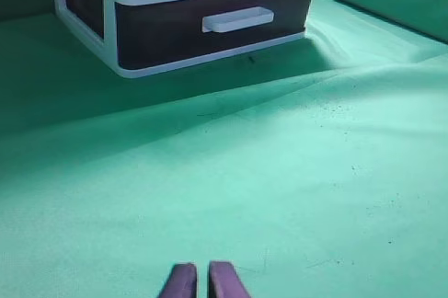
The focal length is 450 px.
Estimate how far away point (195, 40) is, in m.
0.619
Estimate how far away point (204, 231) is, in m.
0.394
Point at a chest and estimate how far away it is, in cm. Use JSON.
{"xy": [178, 17], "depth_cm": 58.3}
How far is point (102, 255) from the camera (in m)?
0.363
